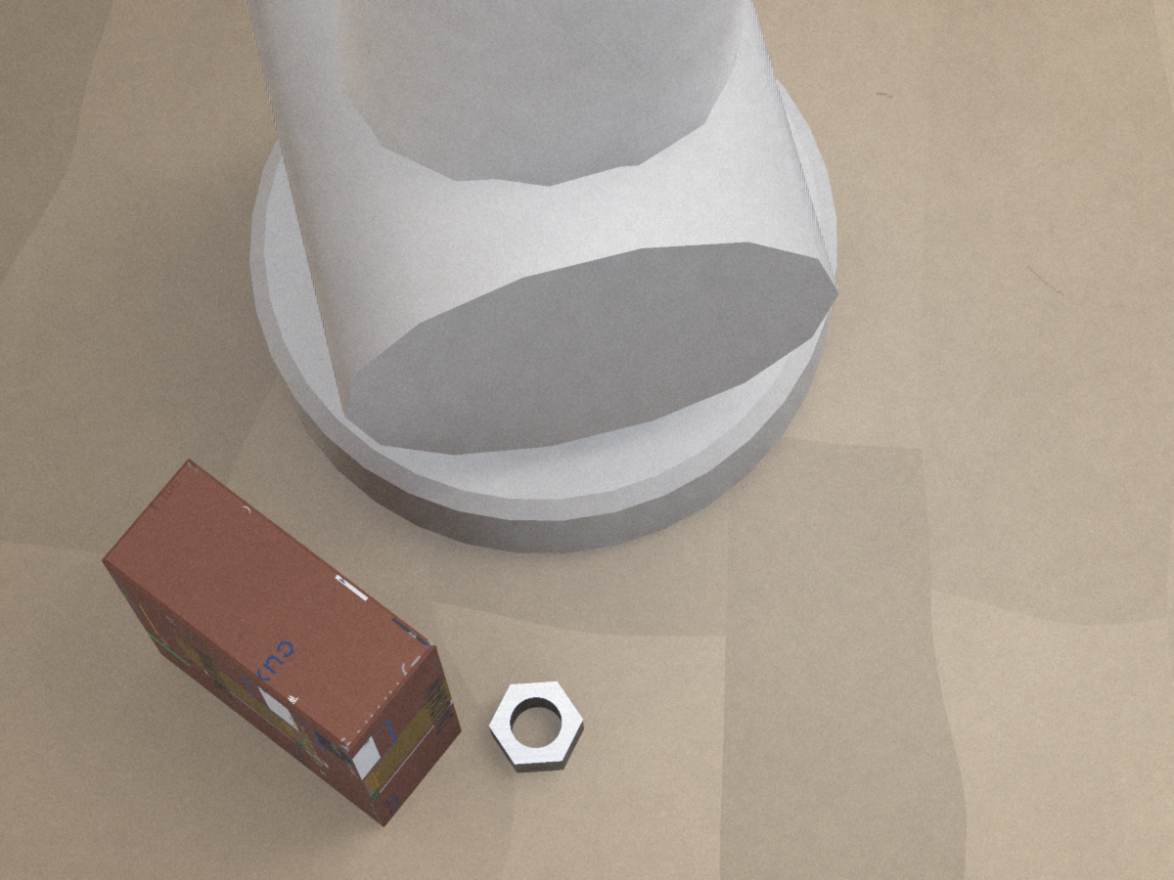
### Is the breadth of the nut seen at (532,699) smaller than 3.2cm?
Yes

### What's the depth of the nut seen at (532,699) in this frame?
73.7cm

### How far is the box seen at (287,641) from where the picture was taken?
66.7cm

